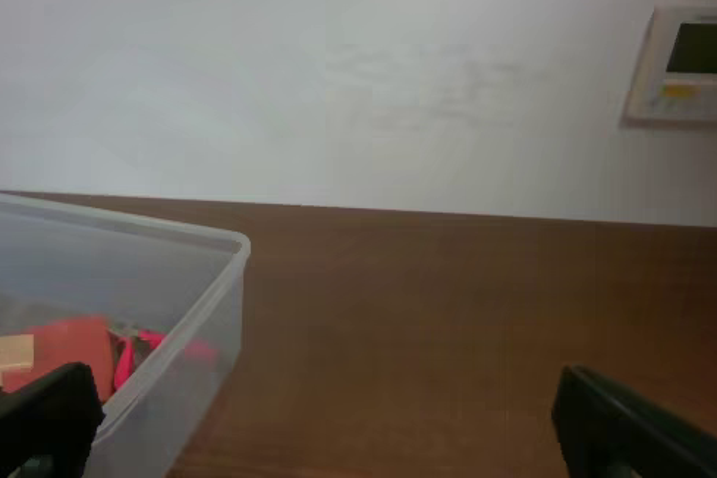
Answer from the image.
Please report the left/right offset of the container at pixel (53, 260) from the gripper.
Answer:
227 mm left
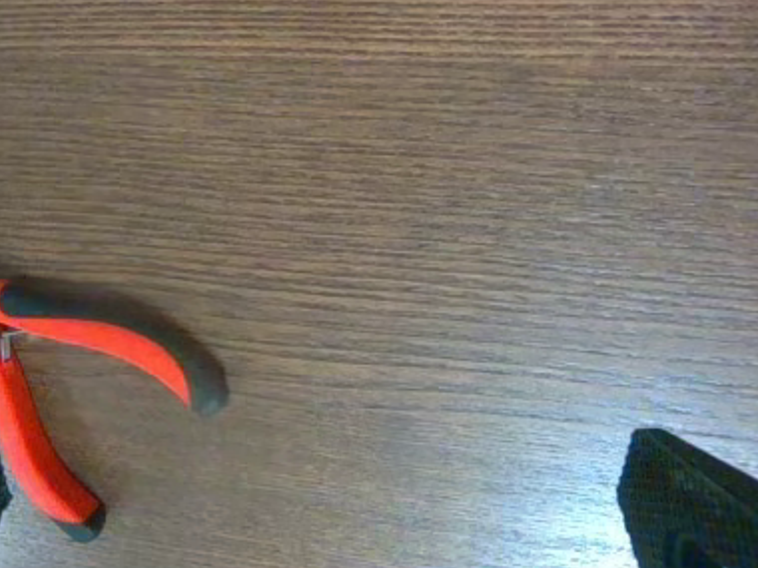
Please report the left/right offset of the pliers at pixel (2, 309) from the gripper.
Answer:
96 mm left
